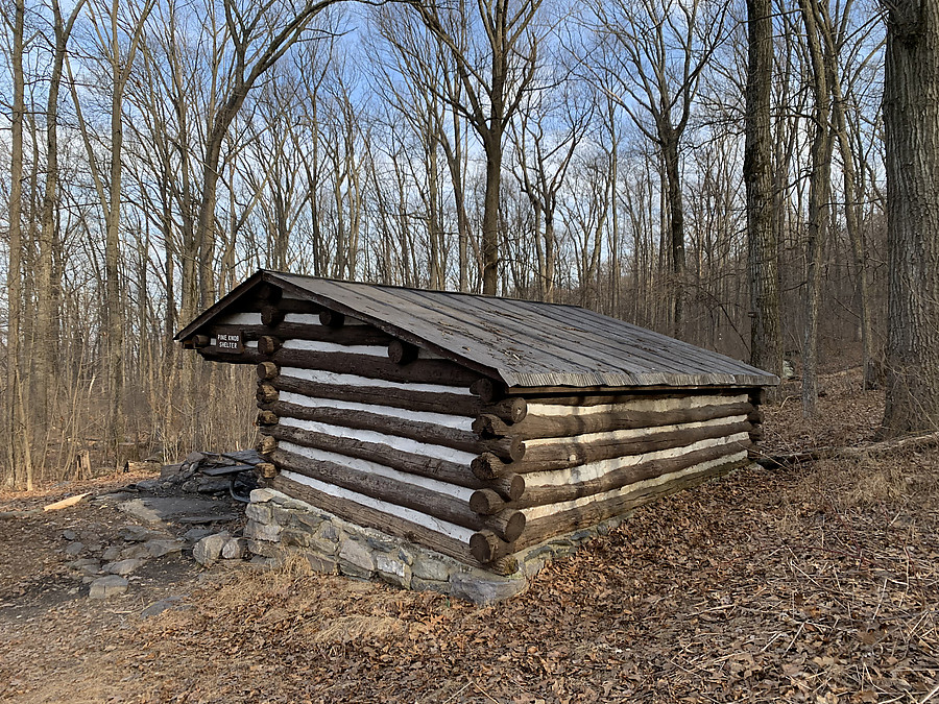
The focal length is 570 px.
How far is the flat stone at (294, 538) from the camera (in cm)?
751.2
